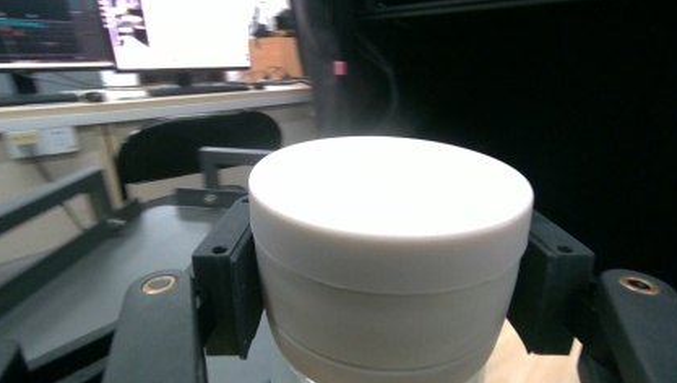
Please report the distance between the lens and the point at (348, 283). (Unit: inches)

The camera is 2.3 in from the point at (348, 283).

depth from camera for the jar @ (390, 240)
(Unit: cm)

5.5 cm, roughly.

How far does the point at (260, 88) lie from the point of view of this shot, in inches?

Its depth is about 63.3 in.

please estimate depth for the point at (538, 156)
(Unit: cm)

Its depth is about 109.5 cm.

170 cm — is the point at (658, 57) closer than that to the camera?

Yes.

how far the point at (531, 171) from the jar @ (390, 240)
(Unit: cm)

~123.0 cm

